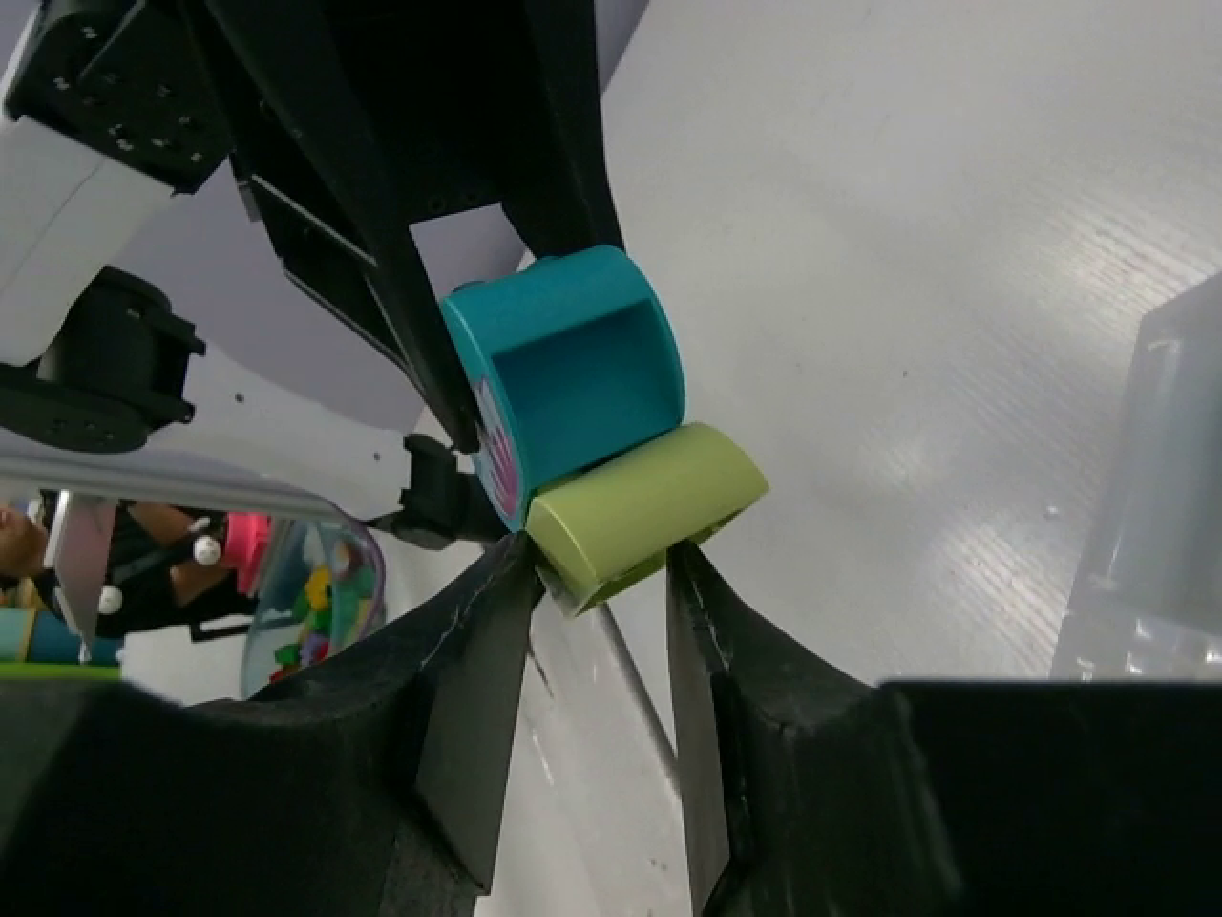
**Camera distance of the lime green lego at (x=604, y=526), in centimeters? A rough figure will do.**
11 centimeters

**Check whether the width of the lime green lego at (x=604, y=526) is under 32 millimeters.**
yes

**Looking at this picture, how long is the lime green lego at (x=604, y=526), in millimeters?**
37 millimeters

